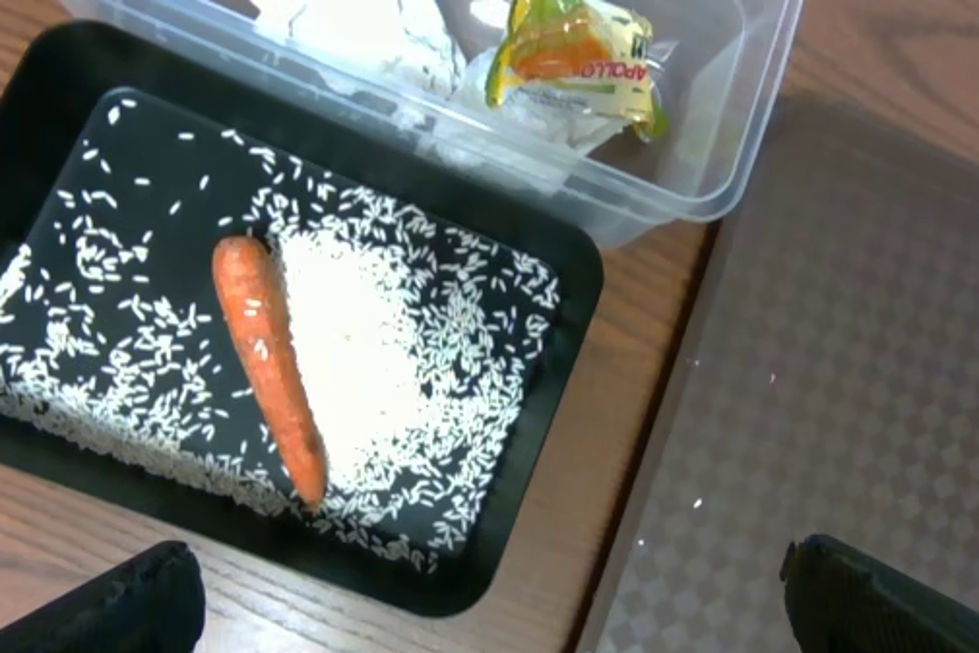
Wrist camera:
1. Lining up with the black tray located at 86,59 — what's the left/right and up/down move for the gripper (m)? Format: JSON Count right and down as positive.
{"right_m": -0.185, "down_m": -0.066}
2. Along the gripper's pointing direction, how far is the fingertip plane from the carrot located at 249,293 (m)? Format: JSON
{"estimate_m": 0.193}
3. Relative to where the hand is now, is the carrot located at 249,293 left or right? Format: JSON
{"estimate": "left"}
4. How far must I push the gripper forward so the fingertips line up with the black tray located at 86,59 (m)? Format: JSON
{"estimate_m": 0.246}
